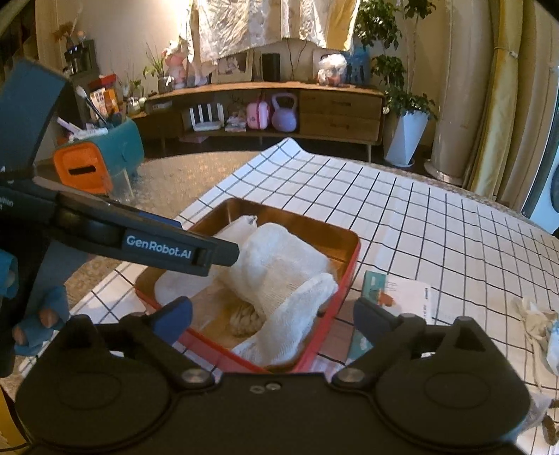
Q1. Does the camera see the spot at 287,100 at a greater distance than the spot at 137,248? Reply YES or NO.
A1. YES

Q2. is the spot at 212,231 nearer to camera compared to the spot at 445,214
Reply YES or NO.
A2. YES

Q3. Is the spot at 430,175 at less than 0.9 m from the camera? Reply YES or NO.
A3. NO

Q4. Work out how far the spot at 179,94 is from the camera's viewpoint. Measure in m.
A4. The spot at 179,94 has a depth from the camera of 1.612 m.

Q5. Give the depth of the spot at 427,320 relative to the camera. Measure in m.
A5. Relative to the camera, the spot at 427,320 sits at a depth of 0.233 m.

Q6. How long would a straight line from the spot at 430,175 to the spot at 179,94 be, in m?
A6. The 3D distance between the spot at 430,175 and the spot at 179,94 comes to 1.822 m.

